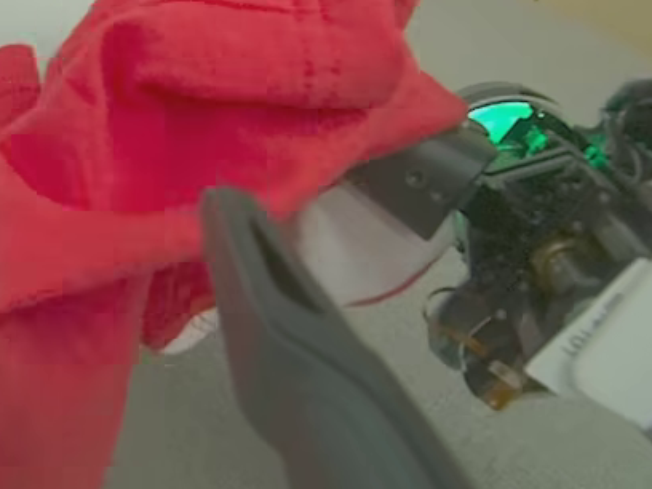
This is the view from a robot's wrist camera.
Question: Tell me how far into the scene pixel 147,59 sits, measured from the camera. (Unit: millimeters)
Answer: 139

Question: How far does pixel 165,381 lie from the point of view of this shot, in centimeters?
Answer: 49.2

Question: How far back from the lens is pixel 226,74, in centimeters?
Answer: 13.9

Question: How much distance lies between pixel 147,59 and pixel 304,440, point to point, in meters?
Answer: 0.080

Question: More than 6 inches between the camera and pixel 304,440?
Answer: nope

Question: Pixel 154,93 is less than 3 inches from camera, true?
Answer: nope

